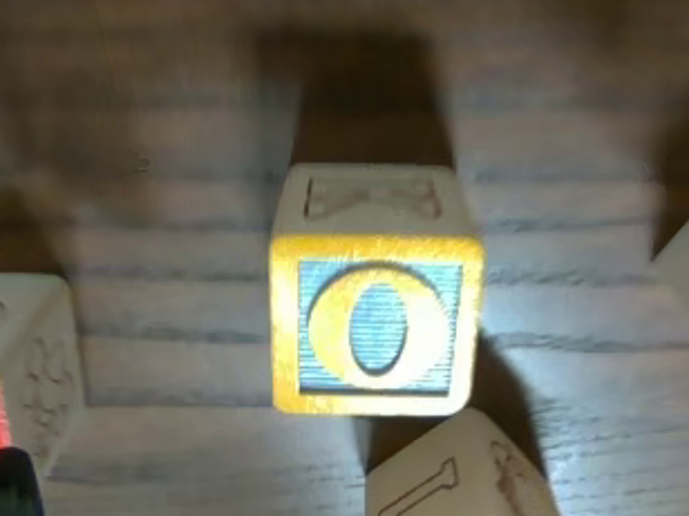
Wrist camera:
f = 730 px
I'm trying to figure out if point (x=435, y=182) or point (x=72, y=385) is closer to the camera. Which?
Point (x=435, y=182)

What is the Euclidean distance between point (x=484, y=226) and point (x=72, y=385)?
3.2 inches

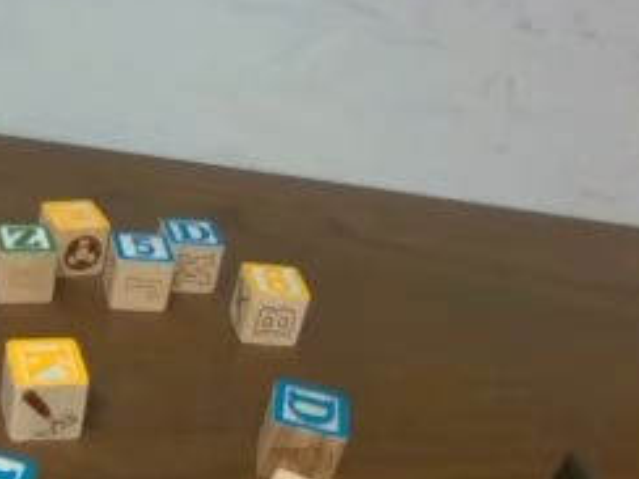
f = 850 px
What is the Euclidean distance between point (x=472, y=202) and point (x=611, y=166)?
4.0 inches

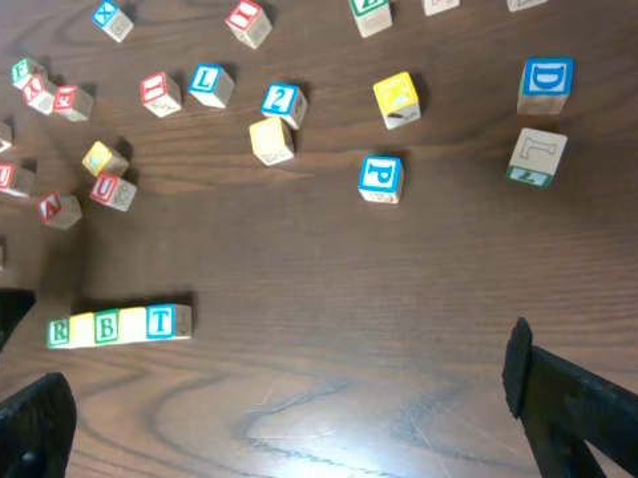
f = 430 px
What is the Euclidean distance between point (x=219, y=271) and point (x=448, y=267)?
8.0 inches

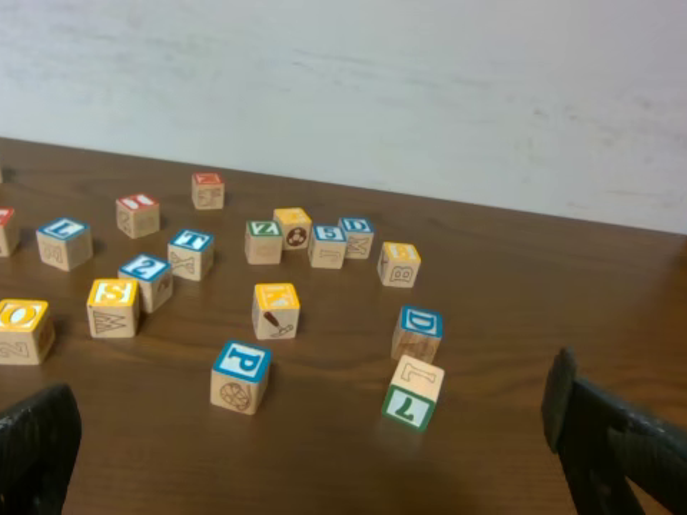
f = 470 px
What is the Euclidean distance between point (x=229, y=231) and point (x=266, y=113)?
7.1 inches

